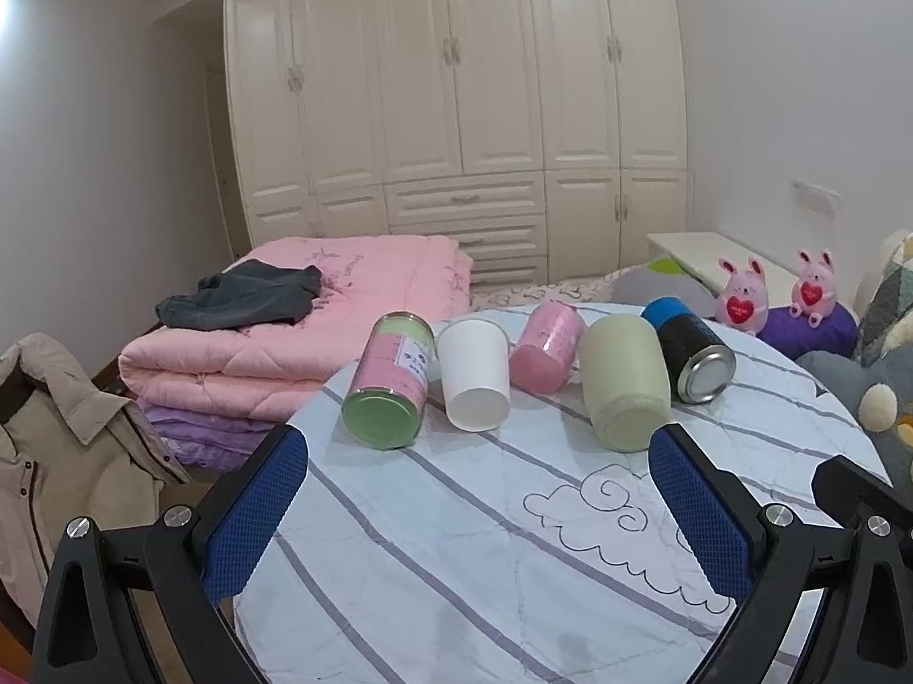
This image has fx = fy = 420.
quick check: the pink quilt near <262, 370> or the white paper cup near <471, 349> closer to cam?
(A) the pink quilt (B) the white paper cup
B
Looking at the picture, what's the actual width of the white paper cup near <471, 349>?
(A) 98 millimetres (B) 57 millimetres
B
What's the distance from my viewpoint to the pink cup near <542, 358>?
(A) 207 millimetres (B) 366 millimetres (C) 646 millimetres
B
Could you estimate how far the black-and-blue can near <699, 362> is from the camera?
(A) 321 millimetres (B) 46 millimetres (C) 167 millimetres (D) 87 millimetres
A
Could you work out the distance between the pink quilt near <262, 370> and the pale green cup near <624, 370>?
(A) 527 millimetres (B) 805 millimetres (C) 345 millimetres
B
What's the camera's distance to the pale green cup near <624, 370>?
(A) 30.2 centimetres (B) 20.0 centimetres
A
